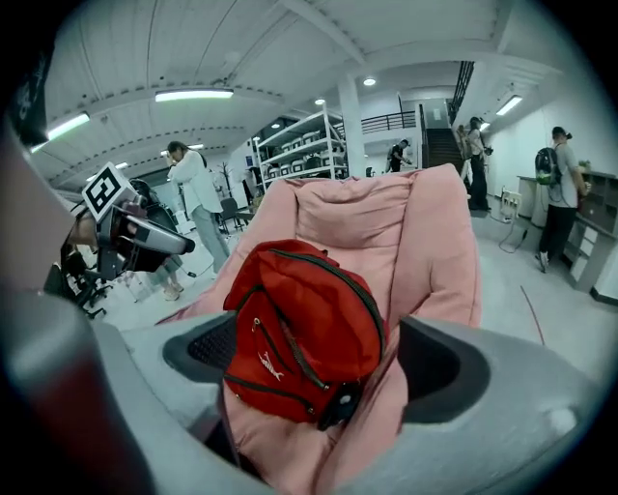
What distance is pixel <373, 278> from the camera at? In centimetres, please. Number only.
37.3
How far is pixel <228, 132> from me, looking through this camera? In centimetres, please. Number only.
353.2
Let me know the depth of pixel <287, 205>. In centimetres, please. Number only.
53.0
